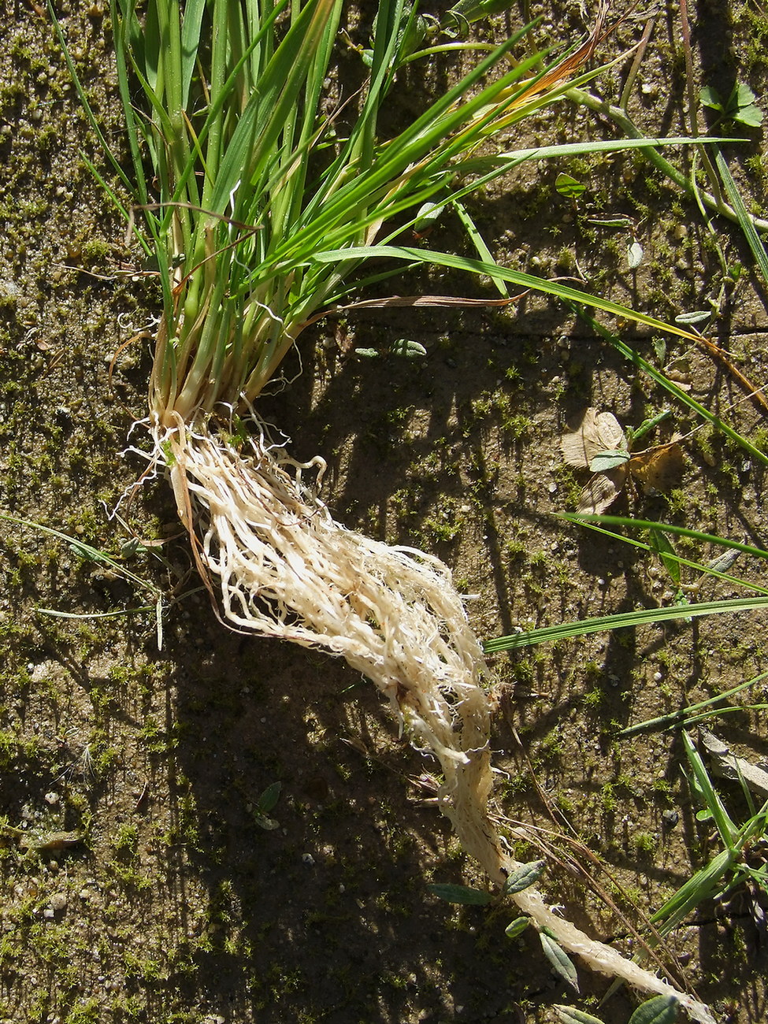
Q1. How much distance separates the camera from the dried brown leaf @ (592, 439)?
A) 153 millimetres
B) 269 millimetres
A1. B

Q2. Could you estimate how far the small green leaf @ (461, 894) is from the camera?
A) 247 millimetres
B) 404 millimetres
C) 151 millimetres
A2. A

Q3. How far apart are the small green leaf @ (461, 894) and the dried brown leaf @ (592, 439) in real space, point to point?
A) 213 millimetres
B) 113 millimetres
A3. B

Q4. How far is the small twig @ (637, 61) from me, looking through this camera?
A) 121 millimetres
B) 534 millimetres
C) 254 millimetres
A4. C

